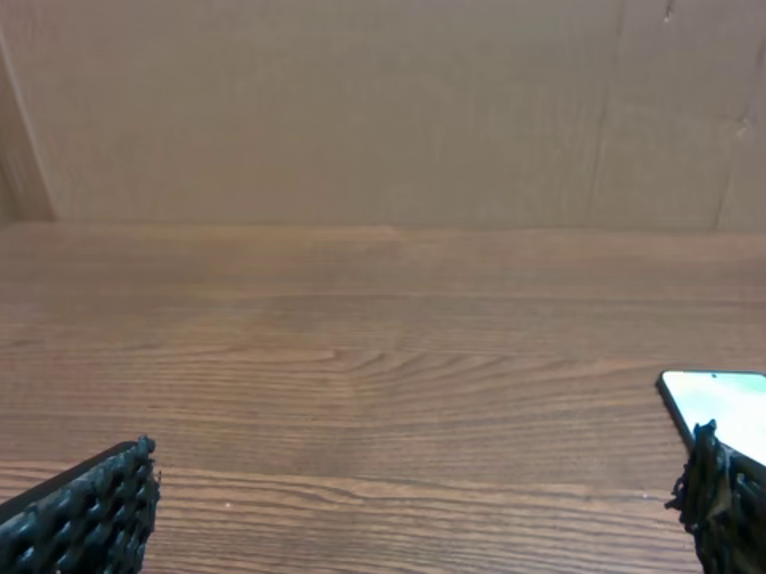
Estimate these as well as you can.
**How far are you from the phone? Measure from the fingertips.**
13.2 inches

